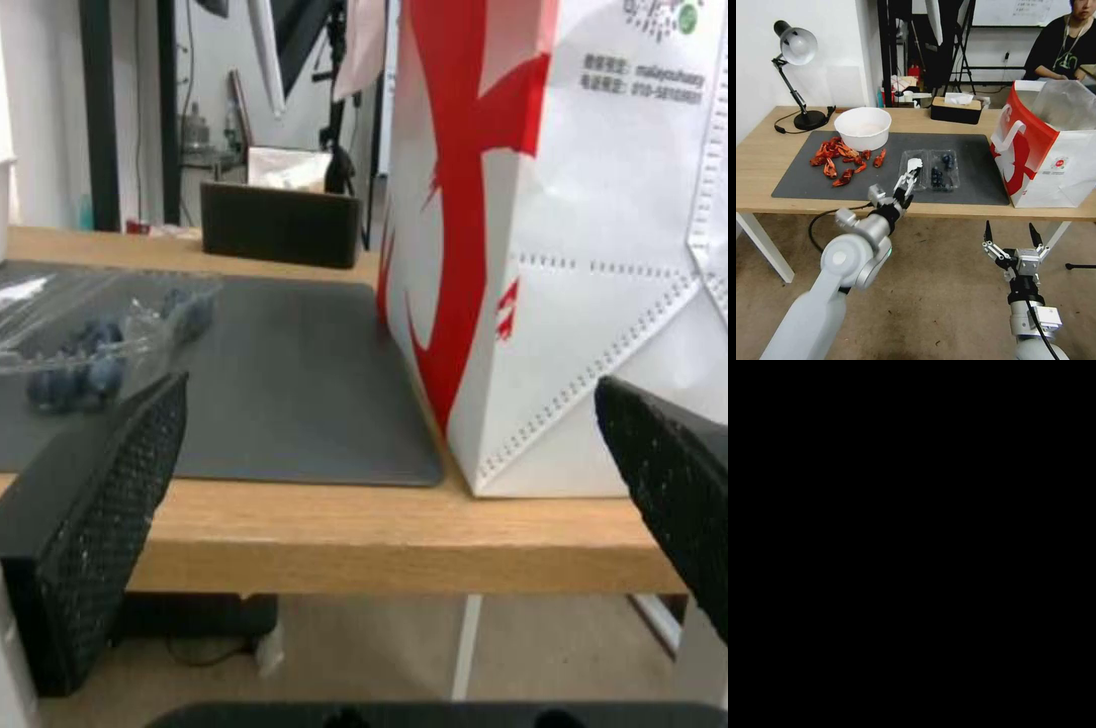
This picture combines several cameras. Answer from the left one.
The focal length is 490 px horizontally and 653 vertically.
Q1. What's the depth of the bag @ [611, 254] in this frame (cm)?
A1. 21.8 cm, roughly.

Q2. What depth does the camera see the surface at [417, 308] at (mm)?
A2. Looks like 325 mm.

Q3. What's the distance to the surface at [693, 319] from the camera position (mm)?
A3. I'd say 232 mm.

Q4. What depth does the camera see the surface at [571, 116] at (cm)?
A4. 20.3 cm.

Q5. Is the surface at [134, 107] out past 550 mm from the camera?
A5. Yes

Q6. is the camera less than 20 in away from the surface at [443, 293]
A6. Yes

